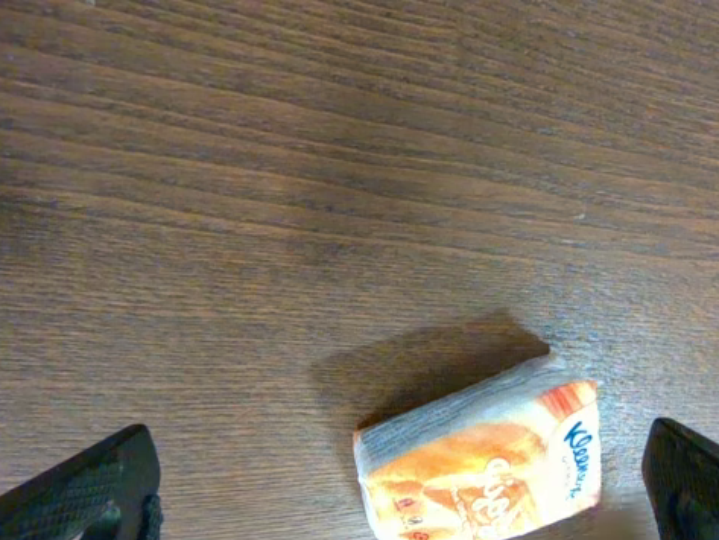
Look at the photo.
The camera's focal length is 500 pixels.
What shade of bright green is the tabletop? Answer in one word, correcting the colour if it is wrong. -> Brown
left or right to line up w/ the orange packet at column 487, row 463? Reply in plain English. -> Right!
Compute the depth of the orange packet at column 487, row 463 in camera coordinates. Reply in plain English. -> Estimated at 14.2 centimetres.
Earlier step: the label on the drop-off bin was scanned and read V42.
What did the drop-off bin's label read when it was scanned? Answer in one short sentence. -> The drop-off bin's label read V42.
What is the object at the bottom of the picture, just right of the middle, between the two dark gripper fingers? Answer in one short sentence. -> It is a small Kleenex tissue packet.
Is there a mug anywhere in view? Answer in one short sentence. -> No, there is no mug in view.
